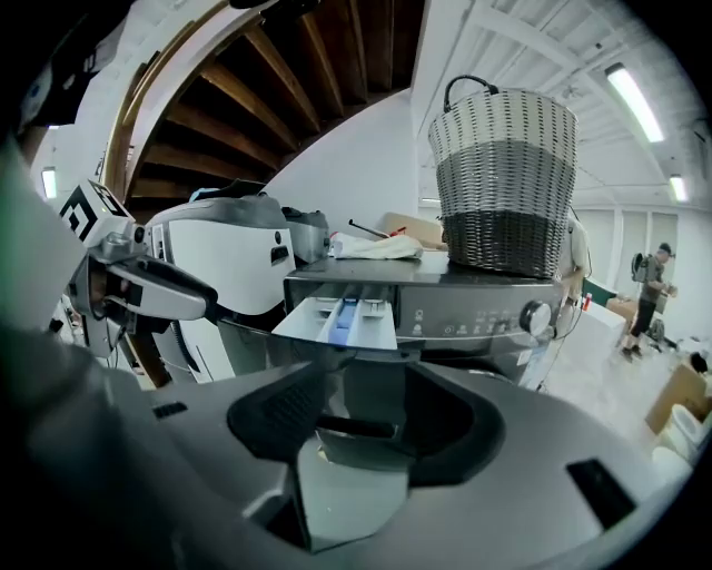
1. distance camera the surface at [264, 265]
Report lengths in centimeters. Just the number.
53.8
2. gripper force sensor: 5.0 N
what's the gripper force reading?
The gripper force reads 5.0 N.
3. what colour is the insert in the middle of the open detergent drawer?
It's blue.
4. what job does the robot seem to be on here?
Doing laundry, at the detergent drawer.
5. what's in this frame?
A wide-angle view of a washing machine with its detergent drawer pulled out and a wicker basket on top, with another robot arm on the left, a wooden staircase behind and a person in the background on the right.
